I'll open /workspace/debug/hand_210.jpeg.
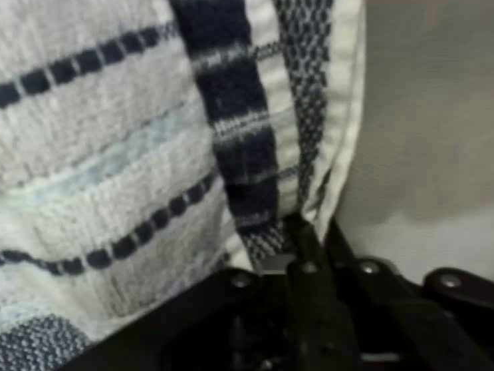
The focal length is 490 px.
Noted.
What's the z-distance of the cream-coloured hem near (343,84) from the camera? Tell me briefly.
138 mm from the camera.

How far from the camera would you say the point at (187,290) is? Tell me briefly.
Roughly 115 mm.

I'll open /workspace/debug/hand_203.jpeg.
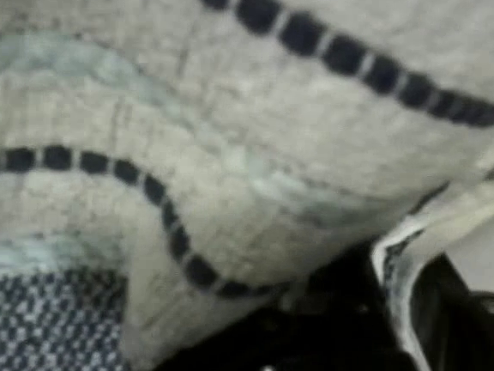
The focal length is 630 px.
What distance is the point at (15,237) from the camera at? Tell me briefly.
Roughly 121 mm.

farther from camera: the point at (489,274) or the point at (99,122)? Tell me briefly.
The point at (489,274) is farther.

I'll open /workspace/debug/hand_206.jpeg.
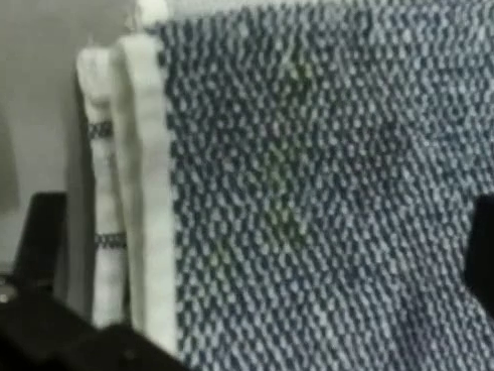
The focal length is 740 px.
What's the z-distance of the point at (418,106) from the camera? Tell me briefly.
Roughly 188 mm.

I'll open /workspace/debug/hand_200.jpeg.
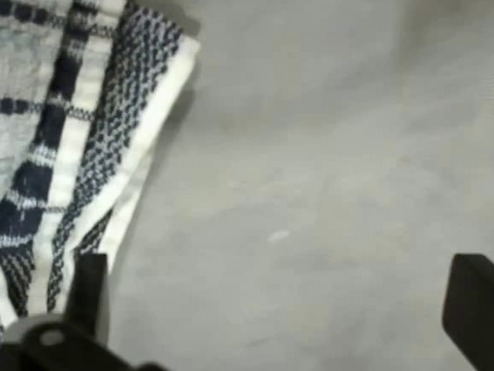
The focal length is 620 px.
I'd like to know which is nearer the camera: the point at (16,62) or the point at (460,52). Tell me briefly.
The point at (16,62) is closer.

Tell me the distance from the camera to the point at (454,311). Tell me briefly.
It's about 164 mm away.

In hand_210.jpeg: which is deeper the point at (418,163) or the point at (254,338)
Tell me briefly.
That's the point at (418,163).

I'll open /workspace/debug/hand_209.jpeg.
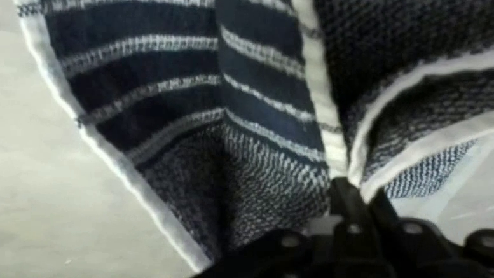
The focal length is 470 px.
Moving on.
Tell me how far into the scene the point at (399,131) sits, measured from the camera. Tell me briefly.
Around 160 mm.

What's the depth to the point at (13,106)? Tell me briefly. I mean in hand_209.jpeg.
It's roughly 258 mm from the lens.

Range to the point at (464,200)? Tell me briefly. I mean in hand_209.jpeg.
Approximately 378 mm.

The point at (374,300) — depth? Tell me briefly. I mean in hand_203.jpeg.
129 mm.

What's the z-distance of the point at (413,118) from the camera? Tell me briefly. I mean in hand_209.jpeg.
The depth is 160 mm.

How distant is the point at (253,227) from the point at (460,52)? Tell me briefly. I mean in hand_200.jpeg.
102 mm or so.

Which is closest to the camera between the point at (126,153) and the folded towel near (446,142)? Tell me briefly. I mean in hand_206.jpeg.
It looks like the point at (126,153) is nearer.

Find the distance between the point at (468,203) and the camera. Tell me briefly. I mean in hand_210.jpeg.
Roughly 176 mm from the viewpoint.

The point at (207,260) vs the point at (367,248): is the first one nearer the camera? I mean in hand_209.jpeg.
no

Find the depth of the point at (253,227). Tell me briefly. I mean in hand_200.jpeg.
263 mm or so.

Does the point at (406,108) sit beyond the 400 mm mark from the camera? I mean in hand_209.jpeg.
no

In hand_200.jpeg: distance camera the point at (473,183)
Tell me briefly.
Close to 280 mm.

